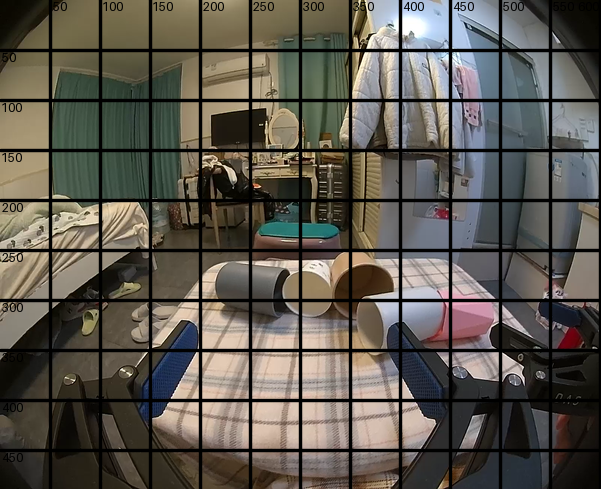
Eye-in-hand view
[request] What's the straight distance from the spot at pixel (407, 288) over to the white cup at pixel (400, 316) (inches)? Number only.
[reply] 7.4
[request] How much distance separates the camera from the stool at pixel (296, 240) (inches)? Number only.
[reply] 31.9
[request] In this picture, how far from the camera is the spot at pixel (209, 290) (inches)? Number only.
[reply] 16.1
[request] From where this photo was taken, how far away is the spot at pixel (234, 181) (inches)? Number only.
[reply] 70.2
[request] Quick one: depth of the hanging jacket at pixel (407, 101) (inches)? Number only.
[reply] 32.4
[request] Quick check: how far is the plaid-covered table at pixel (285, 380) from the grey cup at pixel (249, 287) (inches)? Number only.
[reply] 5.4
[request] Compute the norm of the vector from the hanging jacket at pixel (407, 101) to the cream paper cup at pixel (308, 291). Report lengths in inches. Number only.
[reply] 42.6
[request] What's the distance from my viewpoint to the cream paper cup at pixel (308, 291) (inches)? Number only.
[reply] 12.8
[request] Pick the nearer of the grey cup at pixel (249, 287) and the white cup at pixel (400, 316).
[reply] white cup
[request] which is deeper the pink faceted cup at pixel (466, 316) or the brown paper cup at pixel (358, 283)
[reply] brown paper cup
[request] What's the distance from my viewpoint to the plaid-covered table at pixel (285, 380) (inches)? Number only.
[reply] 8.9
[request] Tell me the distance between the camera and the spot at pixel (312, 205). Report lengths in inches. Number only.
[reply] 94.6
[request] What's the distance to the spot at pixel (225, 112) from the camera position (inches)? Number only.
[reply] 97.8
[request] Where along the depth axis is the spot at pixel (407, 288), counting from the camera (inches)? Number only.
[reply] 15.2
